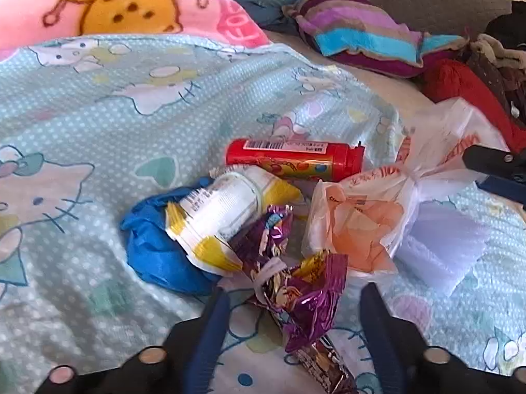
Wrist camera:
<question>Moving the red tube and the yellow-and-white wrapper at (x=221, y=214) only sideways so that one eclipses the other as seen from the camera, which gets eclipsed, the red tube or the yellow-and-white wrapper at (x=221, y=214)?</question>
<answer>The red tube.</answer>
<question>Compared with the purple foil wrapper at (x=296, y=299), does the red tube have more room between it and the photo's top edge?</question>
<answer>No.</answer>
<question>If a fog effect that thickens with distance were added to this image, which of the purple foil wrapper at (x=296, y=299) or the red tube would stay more clearly visible?</question>
<answer>The purple foil wrapper.</answer>
